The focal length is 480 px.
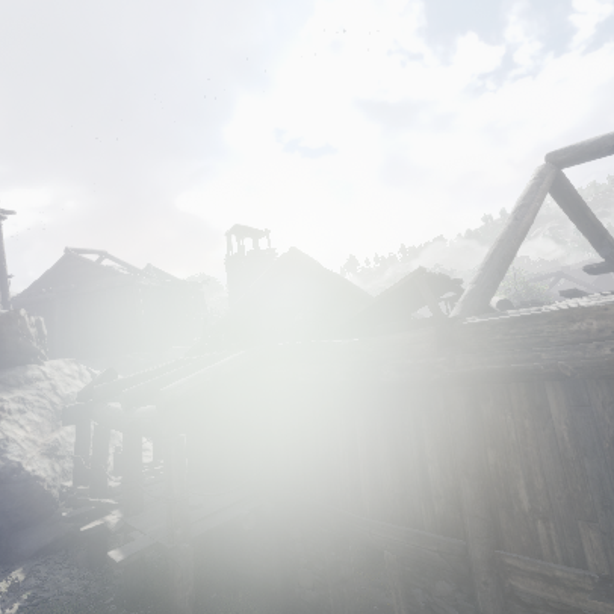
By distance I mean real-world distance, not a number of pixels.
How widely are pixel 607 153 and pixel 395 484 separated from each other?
7465mm

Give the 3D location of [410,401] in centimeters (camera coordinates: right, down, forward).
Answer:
(158, 142, 767)

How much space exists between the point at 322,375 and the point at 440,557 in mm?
3264

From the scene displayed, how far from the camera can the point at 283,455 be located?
33.1ft

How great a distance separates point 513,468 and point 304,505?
14.7 ft

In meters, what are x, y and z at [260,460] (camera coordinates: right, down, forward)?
(-1.00, 3.24, 10.75)

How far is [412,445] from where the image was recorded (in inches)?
301

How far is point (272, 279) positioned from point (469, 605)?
11349 mm

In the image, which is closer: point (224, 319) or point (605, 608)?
point (605, 608)

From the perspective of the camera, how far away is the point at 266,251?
40.2 meters

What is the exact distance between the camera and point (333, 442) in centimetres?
903

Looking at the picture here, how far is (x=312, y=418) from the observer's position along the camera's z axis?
945cm

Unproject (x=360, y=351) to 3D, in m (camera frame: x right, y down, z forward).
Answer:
(0.90, 0.73, 8.37)

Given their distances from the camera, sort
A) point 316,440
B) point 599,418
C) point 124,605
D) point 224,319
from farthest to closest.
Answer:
point 224,319, point 124,605, point 316,440, point 599,418

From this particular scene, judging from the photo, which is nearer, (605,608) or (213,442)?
(605,608)

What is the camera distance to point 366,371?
8.19m

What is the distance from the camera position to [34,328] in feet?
58.2

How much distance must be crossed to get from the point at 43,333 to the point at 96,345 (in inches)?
659

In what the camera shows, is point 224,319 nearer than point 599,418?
No

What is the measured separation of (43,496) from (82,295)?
2436 centimetres

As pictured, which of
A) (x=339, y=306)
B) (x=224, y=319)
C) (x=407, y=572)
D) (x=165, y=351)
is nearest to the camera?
(x=407, y=572)

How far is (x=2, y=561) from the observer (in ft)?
43.4

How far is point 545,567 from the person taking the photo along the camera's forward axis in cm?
615
